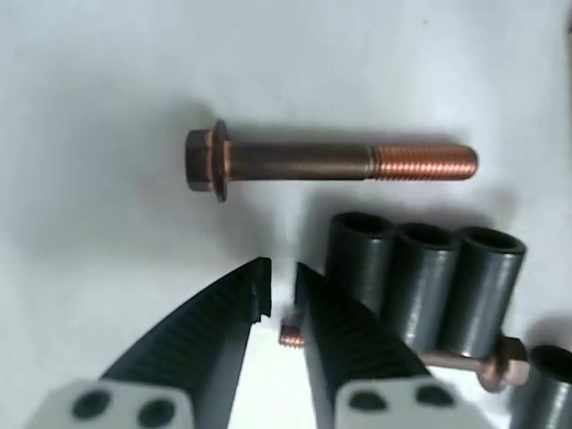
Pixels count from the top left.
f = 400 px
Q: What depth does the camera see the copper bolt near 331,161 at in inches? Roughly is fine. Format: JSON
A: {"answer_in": 4}
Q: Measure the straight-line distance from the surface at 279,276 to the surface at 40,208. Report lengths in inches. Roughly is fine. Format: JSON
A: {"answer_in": 3}
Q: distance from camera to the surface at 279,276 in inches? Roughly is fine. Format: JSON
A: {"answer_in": 5}
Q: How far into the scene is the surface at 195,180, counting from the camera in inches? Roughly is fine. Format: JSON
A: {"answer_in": 4}
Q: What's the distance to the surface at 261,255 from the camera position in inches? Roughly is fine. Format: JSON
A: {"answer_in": 5}
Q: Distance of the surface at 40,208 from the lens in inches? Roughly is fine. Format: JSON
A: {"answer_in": 5}
